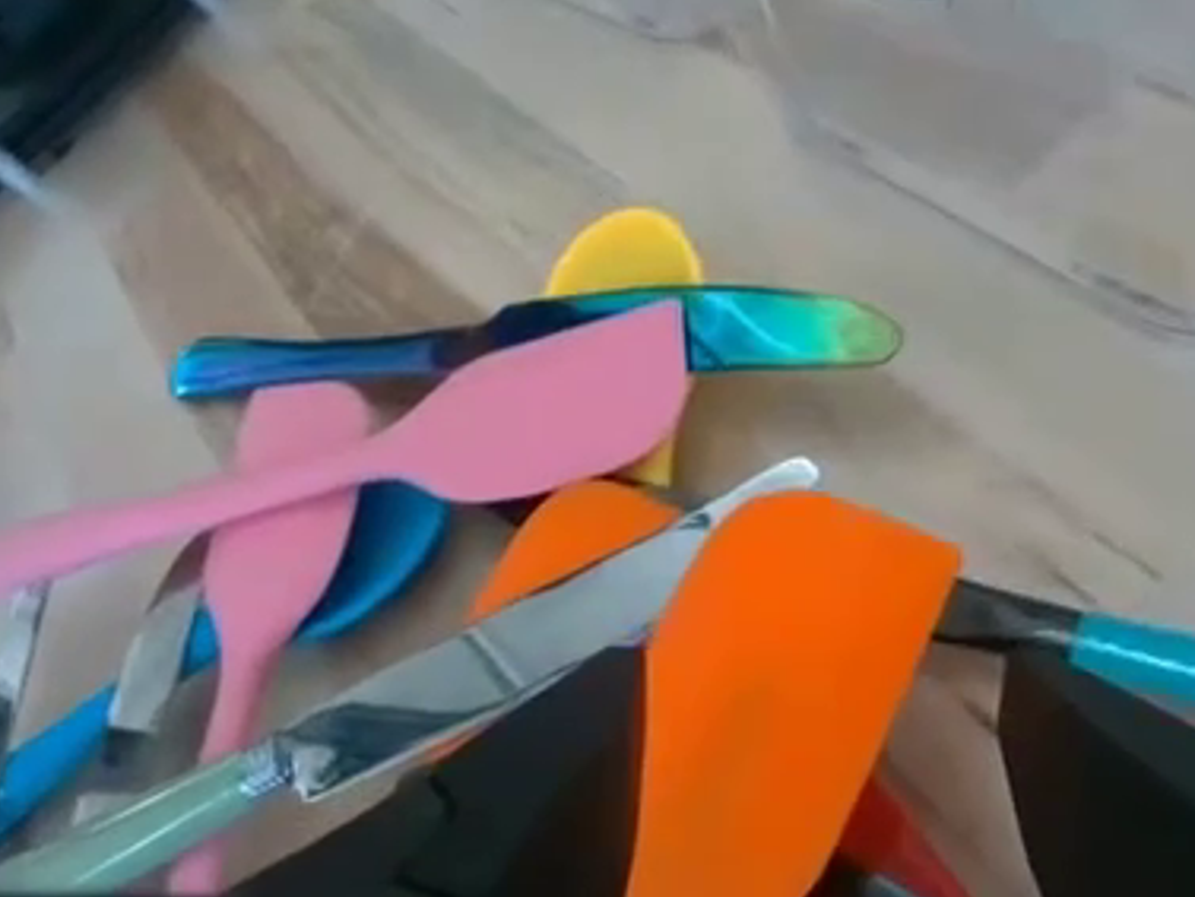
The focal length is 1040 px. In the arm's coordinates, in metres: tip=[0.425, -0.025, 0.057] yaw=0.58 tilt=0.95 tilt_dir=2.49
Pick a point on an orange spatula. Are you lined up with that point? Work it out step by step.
Orange spatula: at (778, 702)
Going straight down, the gripper lands at: (978, 826)
Gap right in the picture ~ -0.018 m
Gap up in the picture ~ 0.011 m
Picture right, in the arm's axes = (cos(yaw), sin(yaw)) = (cos(0.58), sin(0.58)) = (0.836, 0.548)
Picture up, in the arm's axes = (-sin(yaw), cos(yaw)) = (-0.548, 0.836)
Move = gap right * picture right + gap up * picture up = -0.018 * (0.836, 0.548) + 0.011 * (-0.548, 0.836) = (-0.021, -0.001) m
Goal = tip + move = (0.425, -0.025) + (-0.021, -0.001) = (0.404, -0.026) m
Length of the move = sqrt((-0.021)**2 + (-0.001)**2) = 0.021 m
Lined up (within 0.02 m)? 0.021 >= 0.02, so no
